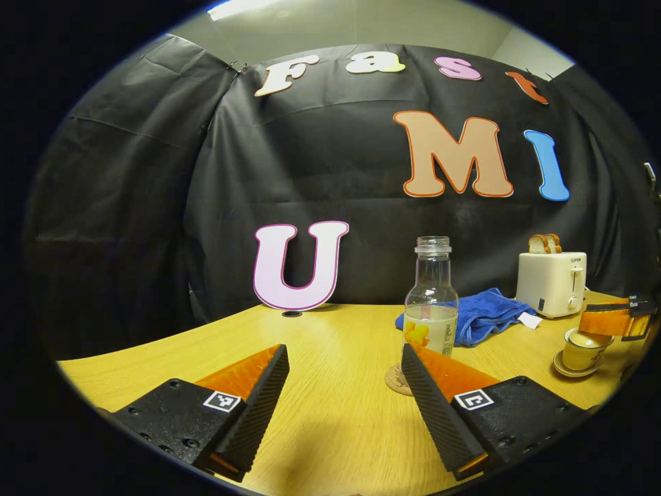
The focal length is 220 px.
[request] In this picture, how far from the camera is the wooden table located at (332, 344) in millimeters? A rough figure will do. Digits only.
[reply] 383
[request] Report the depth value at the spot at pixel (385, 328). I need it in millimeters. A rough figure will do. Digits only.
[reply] 457
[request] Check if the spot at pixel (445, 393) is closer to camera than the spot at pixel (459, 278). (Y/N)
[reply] Y
